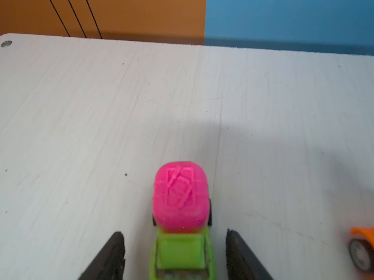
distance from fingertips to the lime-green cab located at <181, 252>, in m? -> 0.020
